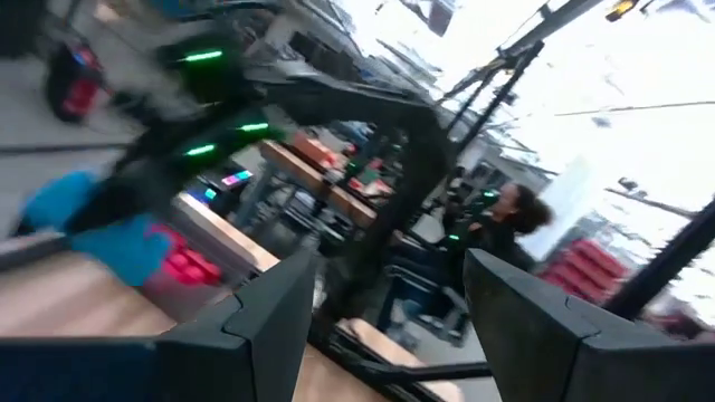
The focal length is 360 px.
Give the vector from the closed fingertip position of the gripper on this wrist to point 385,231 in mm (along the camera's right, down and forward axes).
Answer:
(33, 27, 494)

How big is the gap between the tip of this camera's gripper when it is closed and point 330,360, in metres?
0.59

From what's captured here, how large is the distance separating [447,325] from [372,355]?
58.36 inches

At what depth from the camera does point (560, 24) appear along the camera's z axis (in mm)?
2160

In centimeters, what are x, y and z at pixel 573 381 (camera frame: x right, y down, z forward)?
(3.6, 3.0, 6.1)

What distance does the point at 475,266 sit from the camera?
0.10 meters

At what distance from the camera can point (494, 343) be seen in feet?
0.29

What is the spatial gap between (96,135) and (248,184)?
1352mm

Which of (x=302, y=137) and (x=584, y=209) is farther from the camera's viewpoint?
(x=584, y=209)

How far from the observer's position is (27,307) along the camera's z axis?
401 mm

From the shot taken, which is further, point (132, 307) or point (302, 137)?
point (302, 137)

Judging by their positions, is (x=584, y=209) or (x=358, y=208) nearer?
(x=358, y=208)

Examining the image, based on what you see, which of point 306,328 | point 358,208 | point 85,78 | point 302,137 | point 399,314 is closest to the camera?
point 306,328

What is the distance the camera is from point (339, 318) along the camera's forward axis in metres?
0.63

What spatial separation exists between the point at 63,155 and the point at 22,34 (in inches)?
52.92

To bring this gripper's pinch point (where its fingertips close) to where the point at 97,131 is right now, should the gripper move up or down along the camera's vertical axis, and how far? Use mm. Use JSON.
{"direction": "up", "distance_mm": 537}

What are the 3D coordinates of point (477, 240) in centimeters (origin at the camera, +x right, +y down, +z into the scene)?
(62.2, 19.4, 191.5)

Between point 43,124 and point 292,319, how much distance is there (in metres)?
2.96

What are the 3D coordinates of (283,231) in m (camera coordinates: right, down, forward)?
(-0.551, 0.198, 2.597)

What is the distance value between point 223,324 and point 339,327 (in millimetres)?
661

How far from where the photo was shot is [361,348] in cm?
68.2

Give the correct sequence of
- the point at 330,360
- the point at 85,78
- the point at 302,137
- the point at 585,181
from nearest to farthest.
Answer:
the point at 330,360 < the point at 302,137 < the point at 85,78 < the point at 585,181

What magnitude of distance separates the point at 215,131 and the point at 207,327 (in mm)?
332

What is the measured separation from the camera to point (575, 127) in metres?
4.20

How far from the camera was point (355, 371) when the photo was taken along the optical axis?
2.095 feet

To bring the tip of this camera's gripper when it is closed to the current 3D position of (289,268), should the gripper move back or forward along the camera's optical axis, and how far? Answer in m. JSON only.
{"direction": "back", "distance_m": 0.021}

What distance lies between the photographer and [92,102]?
2.48 m
